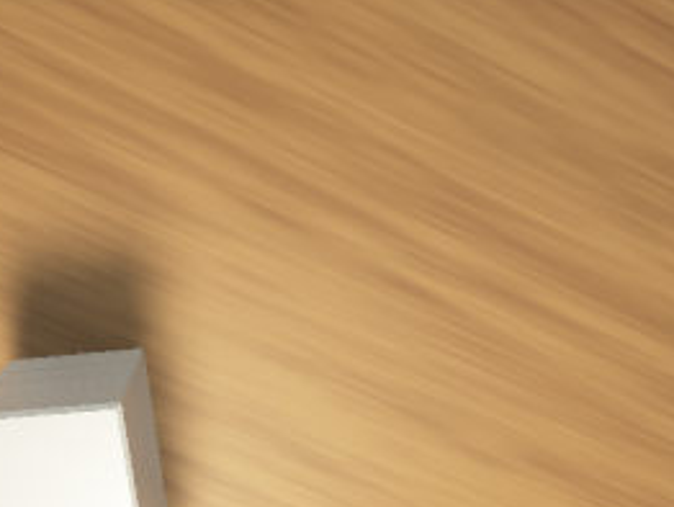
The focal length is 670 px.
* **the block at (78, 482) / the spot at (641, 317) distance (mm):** 191
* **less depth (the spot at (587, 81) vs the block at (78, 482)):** block at (78, 482)
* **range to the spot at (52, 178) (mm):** 209
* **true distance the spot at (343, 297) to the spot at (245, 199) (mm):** 46
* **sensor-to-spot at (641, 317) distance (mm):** 246
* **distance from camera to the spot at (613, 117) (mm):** 233
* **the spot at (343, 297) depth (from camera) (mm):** 229
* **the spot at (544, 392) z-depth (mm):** 246
